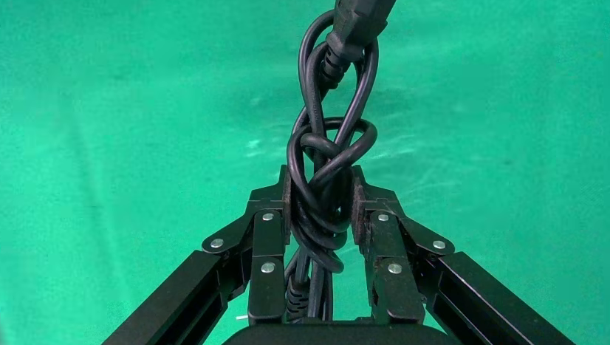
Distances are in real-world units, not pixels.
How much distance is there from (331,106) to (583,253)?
22.2cm

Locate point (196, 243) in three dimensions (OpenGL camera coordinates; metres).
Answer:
(-0.099, -0.064, -0.290)

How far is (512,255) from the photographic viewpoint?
25.2 cm

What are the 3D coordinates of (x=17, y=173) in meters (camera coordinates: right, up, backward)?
(-0.270, -0.001, -0.297)

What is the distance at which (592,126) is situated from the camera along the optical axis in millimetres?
218

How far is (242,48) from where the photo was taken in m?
0.24

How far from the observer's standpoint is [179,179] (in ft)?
0.90

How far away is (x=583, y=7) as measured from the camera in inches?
8.01

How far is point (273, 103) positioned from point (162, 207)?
13.8 centimetres

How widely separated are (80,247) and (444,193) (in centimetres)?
33.7

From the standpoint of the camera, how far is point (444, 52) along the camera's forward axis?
220 mm

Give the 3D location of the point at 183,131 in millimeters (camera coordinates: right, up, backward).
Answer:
(-100, 34, -263)

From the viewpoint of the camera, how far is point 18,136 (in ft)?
0.94

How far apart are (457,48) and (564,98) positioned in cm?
8.0

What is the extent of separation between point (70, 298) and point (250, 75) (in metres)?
0.30

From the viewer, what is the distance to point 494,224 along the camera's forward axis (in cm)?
24.6

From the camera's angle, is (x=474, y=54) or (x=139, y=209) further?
(x=139, y=209)

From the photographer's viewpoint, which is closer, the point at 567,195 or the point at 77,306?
the point at 567,195

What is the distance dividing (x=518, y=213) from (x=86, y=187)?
364 millimetres

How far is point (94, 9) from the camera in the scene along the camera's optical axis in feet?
0.81

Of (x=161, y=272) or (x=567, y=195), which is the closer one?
(x=567, y=195)
